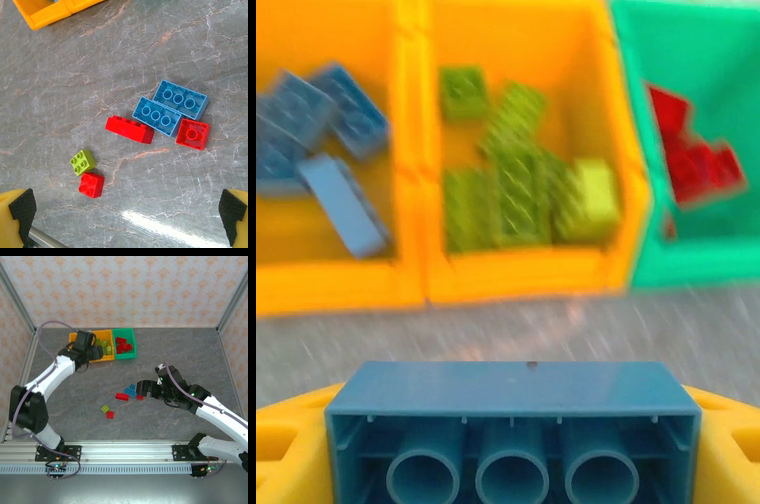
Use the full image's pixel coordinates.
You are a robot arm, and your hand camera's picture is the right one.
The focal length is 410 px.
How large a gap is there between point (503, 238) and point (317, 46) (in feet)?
0.558

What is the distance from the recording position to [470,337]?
10.35 inches

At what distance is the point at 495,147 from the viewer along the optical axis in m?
0.286

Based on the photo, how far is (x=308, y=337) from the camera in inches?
9.77

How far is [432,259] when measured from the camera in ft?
0.713

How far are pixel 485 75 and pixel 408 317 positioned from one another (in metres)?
0.181

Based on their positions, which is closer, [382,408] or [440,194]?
[382,408]

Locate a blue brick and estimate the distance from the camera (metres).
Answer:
(512, 404), 0.073 metres

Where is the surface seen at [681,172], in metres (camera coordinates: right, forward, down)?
(0.112, 0.266, -0.051)

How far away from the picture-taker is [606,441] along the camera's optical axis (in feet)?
0.241

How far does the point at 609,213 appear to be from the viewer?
0.228 m

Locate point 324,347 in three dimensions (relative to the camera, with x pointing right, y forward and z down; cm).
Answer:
(-11.1, 24.8, 5.7)

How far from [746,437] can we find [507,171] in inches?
8.36

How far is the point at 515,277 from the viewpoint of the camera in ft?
0.781

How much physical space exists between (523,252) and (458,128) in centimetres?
11.8

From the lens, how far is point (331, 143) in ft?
0.905

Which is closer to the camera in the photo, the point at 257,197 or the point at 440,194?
the point at 440,194

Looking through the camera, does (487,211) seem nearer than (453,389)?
No
